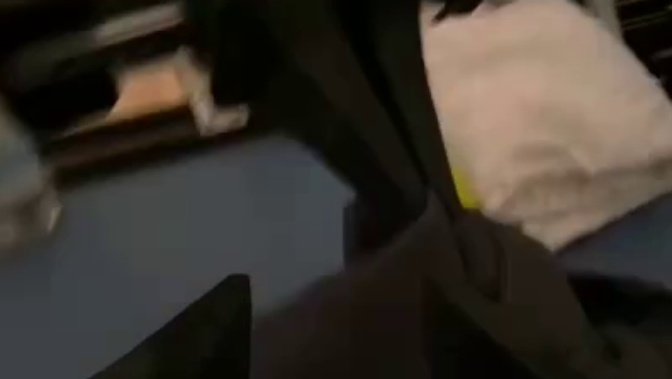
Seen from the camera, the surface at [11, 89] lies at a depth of 5.4 inches.
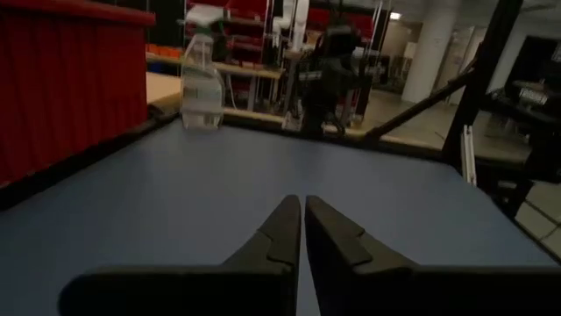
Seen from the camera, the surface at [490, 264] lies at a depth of 14.6 inches.
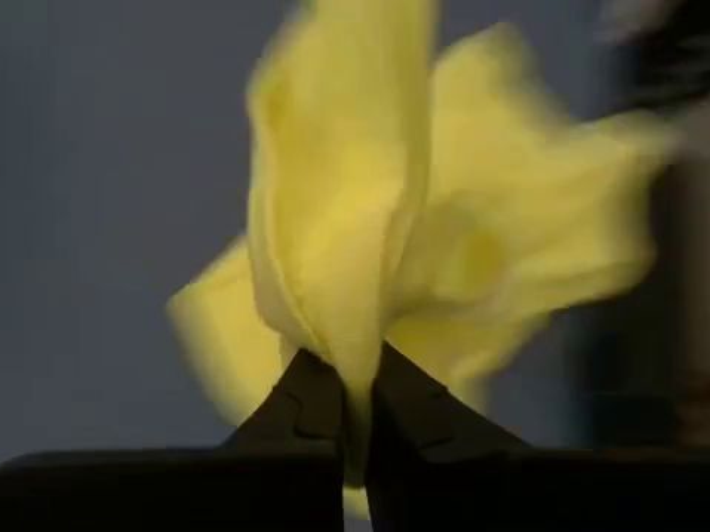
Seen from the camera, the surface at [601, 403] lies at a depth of 14.5 inches.
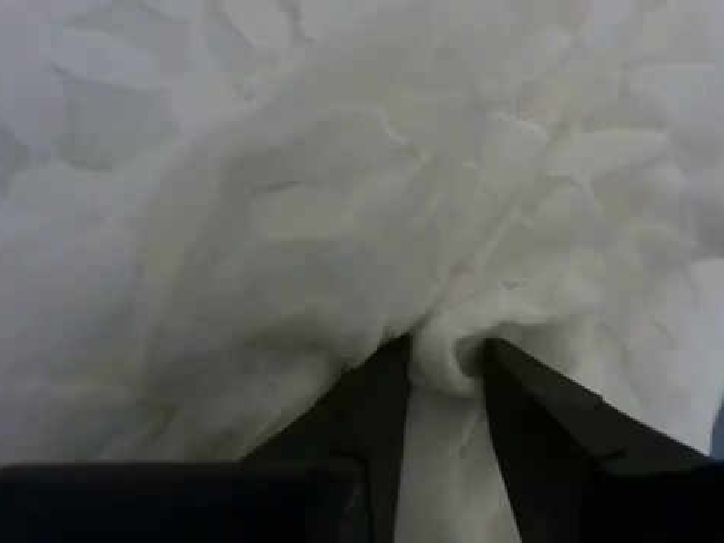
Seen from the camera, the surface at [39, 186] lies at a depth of 3.3 inches.
